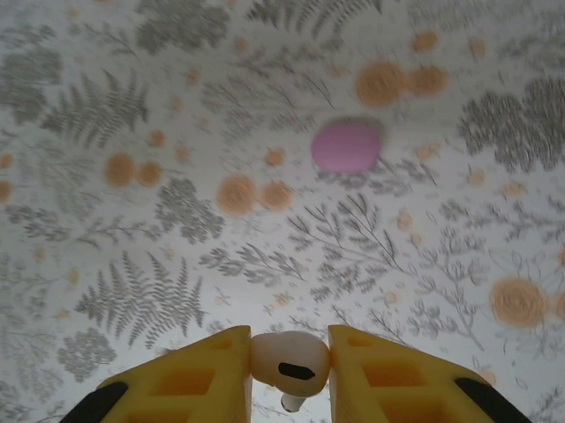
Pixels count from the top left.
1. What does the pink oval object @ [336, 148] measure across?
4.1 centimeters
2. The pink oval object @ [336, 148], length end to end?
5.9 centimeters
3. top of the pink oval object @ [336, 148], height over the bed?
2.5 centimeters
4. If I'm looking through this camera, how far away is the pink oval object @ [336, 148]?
29.9 centimeters
